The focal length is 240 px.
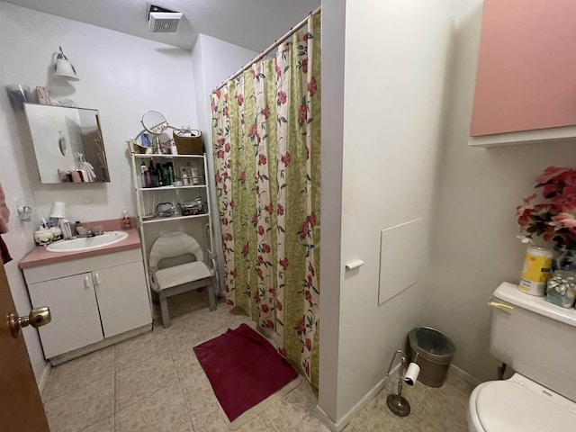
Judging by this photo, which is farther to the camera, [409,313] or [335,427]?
[409,313]

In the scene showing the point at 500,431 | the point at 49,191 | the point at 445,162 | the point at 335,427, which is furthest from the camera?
the point at 49,191

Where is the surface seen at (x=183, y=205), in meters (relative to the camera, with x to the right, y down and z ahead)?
(-1.01, -0.10, 2.28)

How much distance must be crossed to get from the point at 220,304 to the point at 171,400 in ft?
3.33

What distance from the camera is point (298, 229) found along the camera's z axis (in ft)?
4.50

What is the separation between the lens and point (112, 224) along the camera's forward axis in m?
2.11

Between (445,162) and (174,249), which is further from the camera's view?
(174,249)

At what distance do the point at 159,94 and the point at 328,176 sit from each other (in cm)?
205

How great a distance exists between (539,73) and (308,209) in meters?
1.02

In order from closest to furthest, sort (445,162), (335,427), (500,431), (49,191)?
(500,431) < (335,427) < (445,162) < (49,191)

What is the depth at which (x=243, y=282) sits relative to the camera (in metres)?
2.08

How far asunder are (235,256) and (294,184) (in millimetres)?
1059

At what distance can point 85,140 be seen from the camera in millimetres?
1910

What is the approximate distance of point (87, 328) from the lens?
5.55 ft

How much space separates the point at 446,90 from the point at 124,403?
2.60 m

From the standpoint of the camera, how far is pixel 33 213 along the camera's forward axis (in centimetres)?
175

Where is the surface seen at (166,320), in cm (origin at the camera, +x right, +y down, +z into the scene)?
(-104, 90, 203)

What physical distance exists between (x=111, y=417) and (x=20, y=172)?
66.8 inches

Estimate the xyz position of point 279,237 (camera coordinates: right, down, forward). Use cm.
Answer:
(-5, 13, 144)

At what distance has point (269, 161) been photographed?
1.49 metres

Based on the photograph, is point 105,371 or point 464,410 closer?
point 464,410

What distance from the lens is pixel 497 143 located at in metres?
1.02

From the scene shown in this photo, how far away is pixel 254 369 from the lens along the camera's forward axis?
5.25ft
